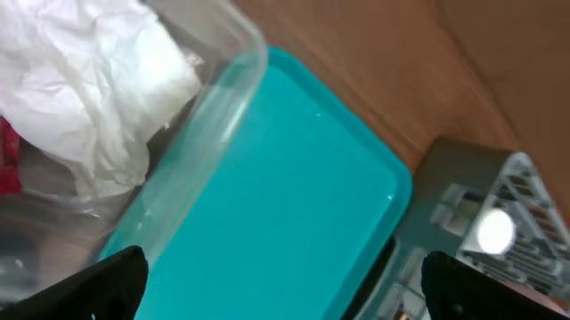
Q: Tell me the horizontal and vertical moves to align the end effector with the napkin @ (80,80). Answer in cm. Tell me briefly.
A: 13.0 cm to the left and 3.8 cm up.
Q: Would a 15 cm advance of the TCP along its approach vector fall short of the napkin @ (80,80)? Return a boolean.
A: false
